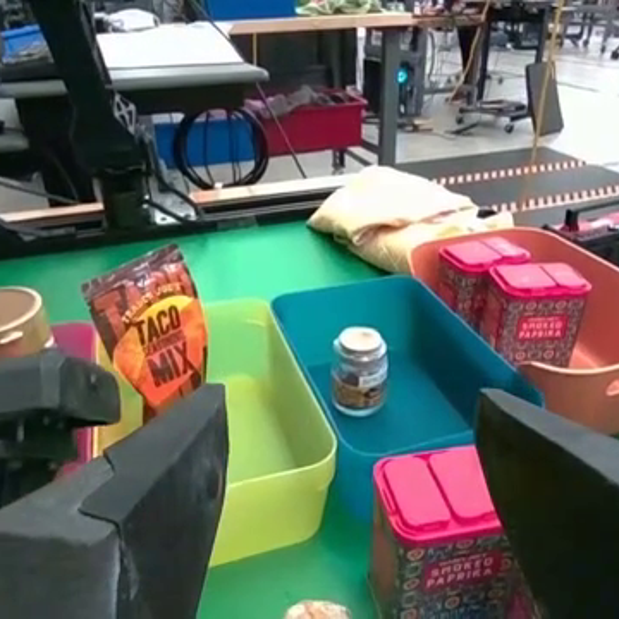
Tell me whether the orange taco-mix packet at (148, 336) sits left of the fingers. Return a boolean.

true

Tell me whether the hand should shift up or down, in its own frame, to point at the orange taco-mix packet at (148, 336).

down

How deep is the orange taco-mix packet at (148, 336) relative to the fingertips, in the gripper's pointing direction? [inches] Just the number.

9.2

